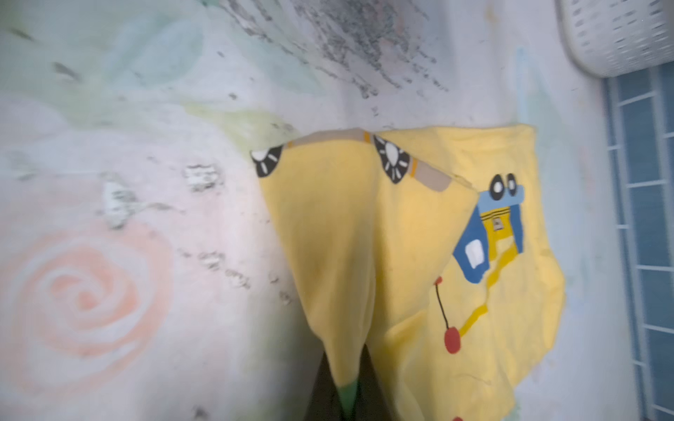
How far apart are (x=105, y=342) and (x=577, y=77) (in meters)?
0.52

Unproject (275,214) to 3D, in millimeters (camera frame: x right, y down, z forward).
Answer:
(-26, -1, 96)

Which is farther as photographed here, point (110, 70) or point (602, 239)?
point (602, 239)

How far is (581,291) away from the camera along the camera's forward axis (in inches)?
11.09

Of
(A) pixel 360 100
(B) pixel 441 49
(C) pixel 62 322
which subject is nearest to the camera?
(C) pixel 62 322

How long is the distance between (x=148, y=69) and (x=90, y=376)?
89 mm

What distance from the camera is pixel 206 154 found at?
3.39 inches

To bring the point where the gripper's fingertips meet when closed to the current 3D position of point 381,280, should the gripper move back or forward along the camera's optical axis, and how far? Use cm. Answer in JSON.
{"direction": "forward", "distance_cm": 1.9}

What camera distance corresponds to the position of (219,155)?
0.290 ft

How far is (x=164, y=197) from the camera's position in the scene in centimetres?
7.9

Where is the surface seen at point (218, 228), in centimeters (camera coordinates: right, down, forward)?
(-4.4, 0.4, 8.6)

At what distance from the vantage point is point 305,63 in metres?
0.11

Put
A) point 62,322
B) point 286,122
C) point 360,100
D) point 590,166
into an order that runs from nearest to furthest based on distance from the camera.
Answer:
1. point 62,322
2. point 286,122
3. point 360,100
4. point 590,166

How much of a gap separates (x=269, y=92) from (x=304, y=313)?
89 millimetres

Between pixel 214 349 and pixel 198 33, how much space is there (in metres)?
0.11

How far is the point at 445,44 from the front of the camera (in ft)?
0.56

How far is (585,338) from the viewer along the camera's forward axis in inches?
10.98

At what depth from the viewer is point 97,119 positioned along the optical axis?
0.07m

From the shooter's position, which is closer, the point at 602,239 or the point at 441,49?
the point at 441,49

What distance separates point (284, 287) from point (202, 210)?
0.135 ft

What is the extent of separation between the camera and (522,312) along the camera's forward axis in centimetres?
19.2

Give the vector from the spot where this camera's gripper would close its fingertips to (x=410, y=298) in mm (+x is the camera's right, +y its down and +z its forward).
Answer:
(36, -12, 26)

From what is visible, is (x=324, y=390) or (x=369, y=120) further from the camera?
(x=369, y=120)

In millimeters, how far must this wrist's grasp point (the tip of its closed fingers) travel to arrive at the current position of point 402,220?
64

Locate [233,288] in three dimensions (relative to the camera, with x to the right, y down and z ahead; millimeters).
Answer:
(-39, 25, 88)

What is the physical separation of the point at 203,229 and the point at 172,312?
0.03 meters

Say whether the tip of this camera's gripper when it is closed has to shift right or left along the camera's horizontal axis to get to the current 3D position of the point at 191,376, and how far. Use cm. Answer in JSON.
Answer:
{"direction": "left", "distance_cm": 5.1}
